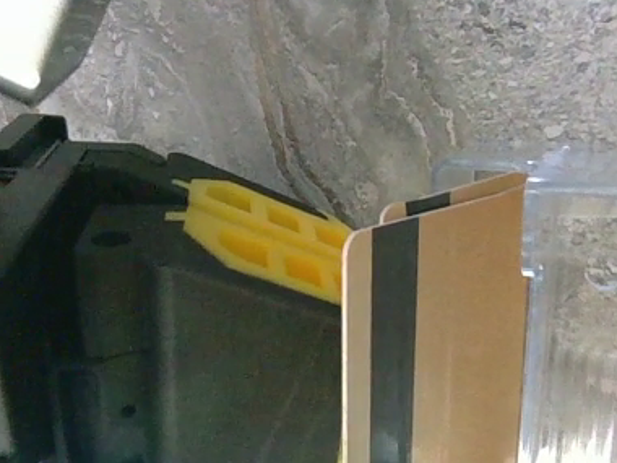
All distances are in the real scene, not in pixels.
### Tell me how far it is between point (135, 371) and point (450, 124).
About 0.087 meters

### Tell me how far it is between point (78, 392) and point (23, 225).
About 0.032 meters

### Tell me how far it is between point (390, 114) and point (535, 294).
About 0.054 meters

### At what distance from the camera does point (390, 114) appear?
About 0.154 meters

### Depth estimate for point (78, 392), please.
About 0.109 meters

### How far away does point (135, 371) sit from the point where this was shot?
About 0.110 meters

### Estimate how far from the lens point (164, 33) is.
About 0.193 meters

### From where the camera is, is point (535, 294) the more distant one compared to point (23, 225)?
Yep

